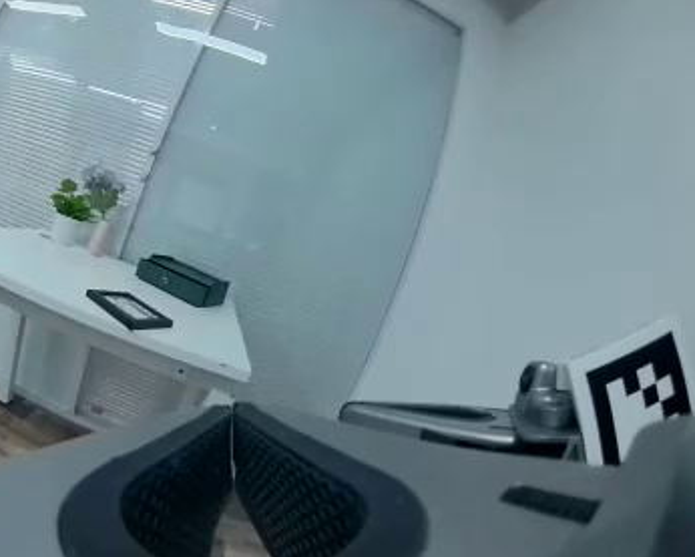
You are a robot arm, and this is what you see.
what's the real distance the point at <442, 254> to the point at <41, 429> 71.2 inches
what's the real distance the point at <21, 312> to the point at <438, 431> 25.6 inches
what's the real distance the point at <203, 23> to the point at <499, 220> 60.3 inches
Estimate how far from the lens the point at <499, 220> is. 56.5 inches
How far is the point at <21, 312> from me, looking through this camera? 13.2 inches
